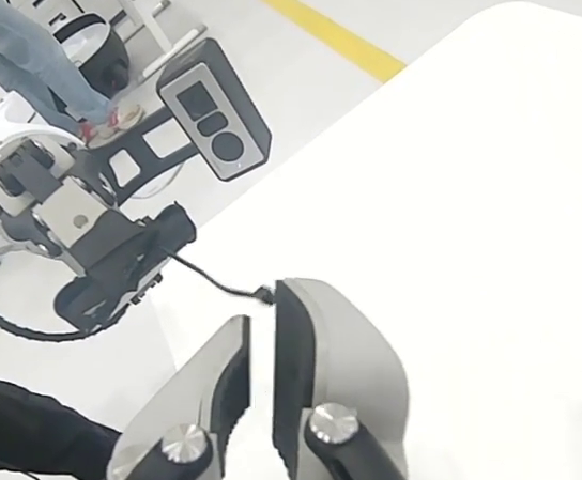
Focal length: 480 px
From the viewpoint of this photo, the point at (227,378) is 102 mm away.
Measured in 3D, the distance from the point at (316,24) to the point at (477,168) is 1938 mm.
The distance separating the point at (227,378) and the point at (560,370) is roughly 348 mm.
